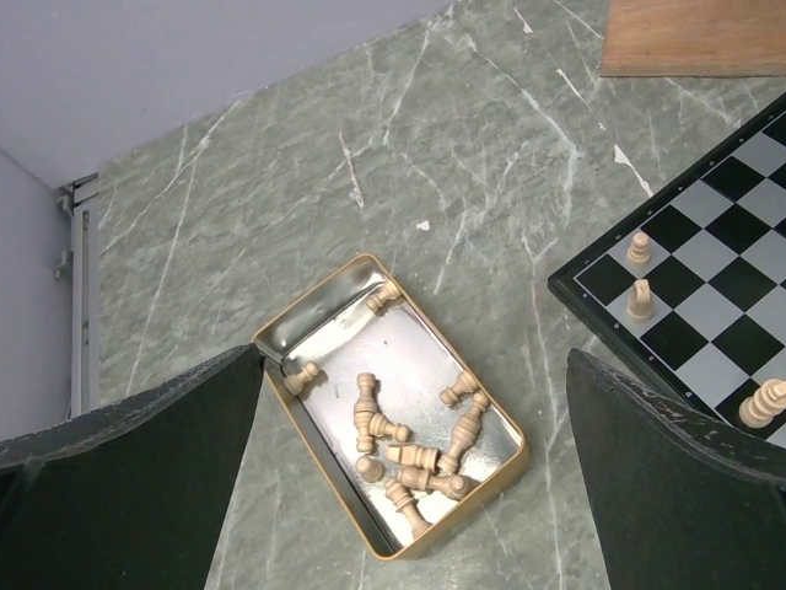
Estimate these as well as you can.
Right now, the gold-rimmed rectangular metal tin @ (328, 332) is 11.8 inches from the gripper tips.
